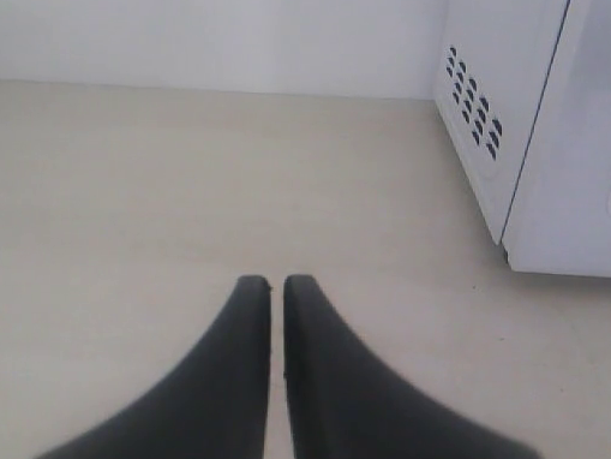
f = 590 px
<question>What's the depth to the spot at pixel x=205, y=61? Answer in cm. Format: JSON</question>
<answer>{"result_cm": 65.3}</answer>
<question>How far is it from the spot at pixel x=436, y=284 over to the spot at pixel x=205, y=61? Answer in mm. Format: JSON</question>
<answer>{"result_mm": 379}</answer>
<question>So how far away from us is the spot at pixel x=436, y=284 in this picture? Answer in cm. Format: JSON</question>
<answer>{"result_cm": 43.0}</answer>
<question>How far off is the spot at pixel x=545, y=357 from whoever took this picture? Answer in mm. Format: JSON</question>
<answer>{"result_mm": 380}</answer>
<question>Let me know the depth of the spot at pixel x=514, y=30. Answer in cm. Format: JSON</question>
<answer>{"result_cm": 41.2}</answer>
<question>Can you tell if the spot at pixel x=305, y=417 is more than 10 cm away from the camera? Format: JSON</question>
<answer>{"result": false}</answer>
